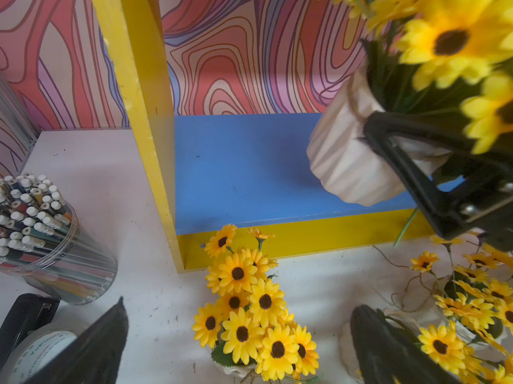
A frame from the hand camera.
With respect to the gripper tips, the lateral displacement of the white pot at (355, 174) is 8 cm right.
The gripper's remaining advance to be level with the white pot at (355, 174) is 8 cm.
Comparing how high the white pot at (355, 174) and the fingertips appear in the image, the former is higher.
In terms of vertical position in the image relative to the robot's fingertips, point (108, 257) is further up.
